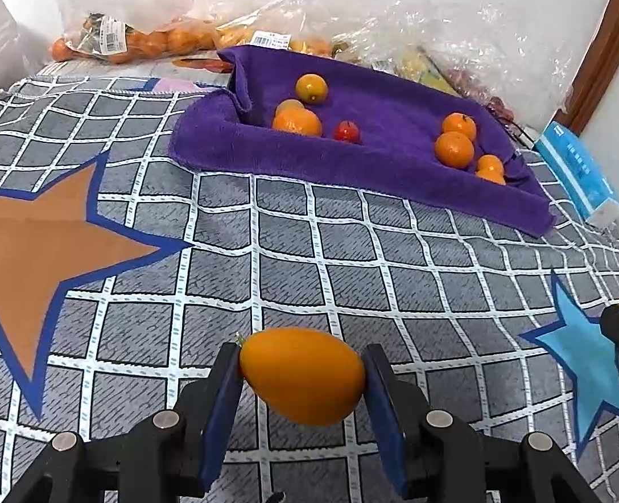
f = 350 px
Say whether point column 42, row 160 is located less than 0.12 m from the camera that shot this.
nope

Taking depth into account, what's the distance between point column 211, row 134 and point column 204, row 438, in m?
0.211 m

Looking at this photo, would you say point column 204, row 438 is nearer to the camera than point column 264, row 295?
yep

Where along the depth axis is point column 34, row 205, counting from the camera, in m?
0.187 m

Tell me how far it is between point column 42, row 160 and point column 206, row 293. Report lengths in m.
0.196 m

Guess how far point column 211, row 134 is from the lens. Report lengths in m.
0.233 m

